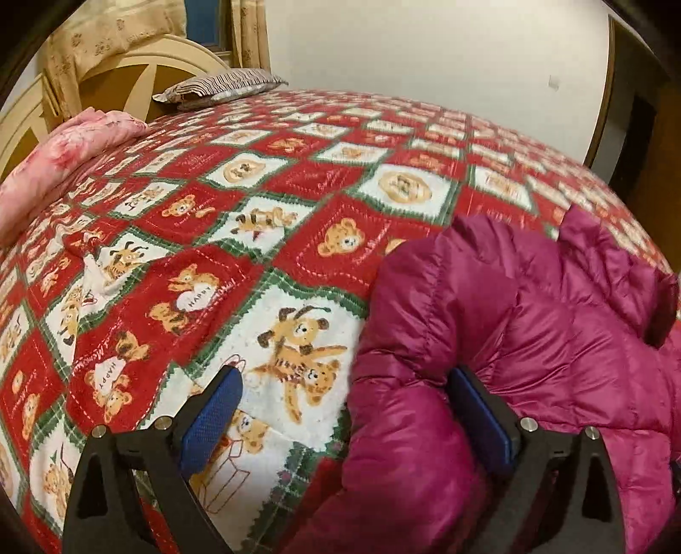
Pixel x=164, y=200 vs pixel x=508, y=333, which is nearer the lens? Answer in JSON.
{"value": "pixel x=508, y=333"}
Which is closer: pixel x=288, y=233, pixel x=455, y=266? Answer in JSON.
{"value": "pixel x=455, y=266"}
Find the distance between pixel x=453, y=328 and the camera. I need it in inches. Answer in JSON.
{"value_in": 4.0}
